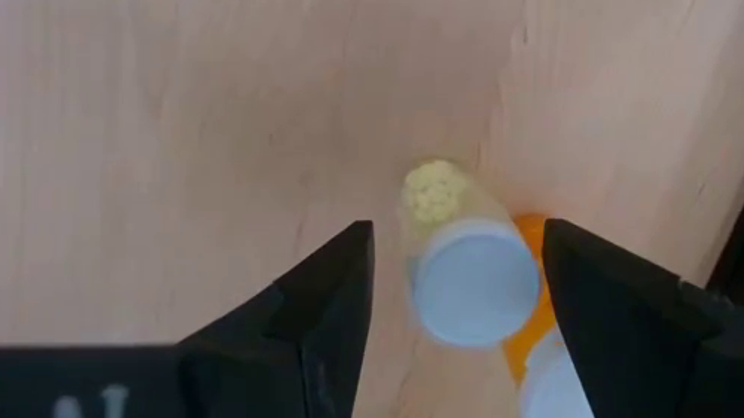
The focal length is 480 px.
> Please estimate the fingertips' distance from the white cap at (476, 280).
1.0 centimeters
